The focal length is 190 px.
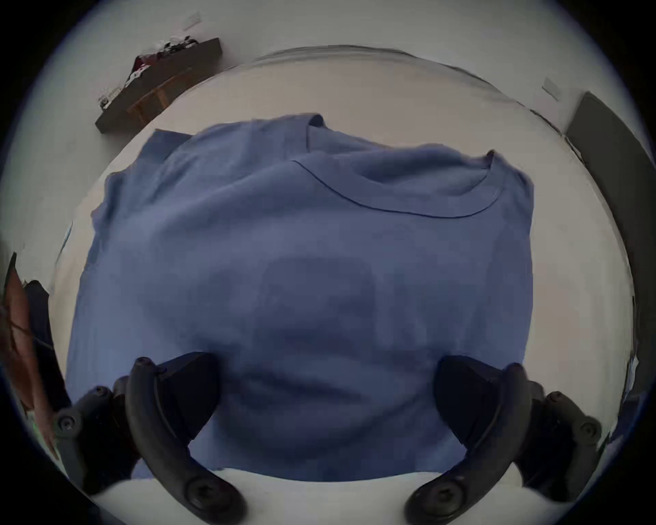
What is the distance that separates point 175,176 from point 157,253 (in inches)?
2.76

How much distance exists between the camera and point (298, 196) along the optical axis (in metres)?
0.10

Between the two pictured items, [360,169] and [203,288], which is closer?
[203,288]

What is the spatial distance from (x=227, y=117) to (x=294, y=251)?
19.9 centimetres

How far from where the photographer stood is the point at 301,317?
81 mm

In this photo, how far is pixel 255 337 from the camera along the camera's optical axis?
0.08 m

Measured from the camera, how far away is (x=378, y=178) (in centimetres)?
10.7

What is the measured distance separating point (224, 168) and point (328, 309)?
11.3 cm

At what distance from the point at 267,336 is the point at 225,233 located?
0.06 metres

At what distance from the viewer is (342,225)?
0.310 ft

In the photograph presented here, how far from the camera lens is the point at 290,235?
9.2 centimetres

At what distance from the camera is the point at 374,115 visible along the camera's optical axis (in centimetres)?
14.3

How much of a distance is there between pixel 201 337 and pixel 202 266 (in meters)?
0.04

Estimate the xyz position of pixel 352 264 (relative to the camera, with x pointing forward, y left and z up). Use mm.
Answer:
(88, -11, 0)

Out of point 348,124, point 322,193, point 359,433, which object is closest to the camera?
point 359,433

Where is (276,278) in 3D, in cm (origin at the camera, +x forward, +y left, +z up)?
(8.6, 2.4, -0.7)

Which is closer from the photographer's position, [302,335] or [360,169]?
[302,335]

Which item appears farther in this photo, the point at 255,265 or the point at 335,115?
the point at 335,115

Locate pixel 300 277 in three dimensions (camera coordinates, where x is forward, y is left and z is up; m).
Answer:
(0.086, 0.012, -0.006)

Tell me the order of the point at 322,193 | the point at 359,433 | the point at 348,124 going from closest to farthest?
the point at 359,433
the point at 322,193
the point at 348,124

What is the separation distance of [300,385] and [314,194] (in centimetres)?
9.3

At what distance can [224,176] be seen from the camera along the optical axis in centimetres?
10.7

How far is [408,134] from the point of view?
0.13 meters
